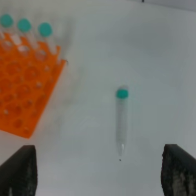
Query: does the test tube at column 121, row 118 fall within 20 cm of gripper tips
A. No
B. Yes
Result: A. No
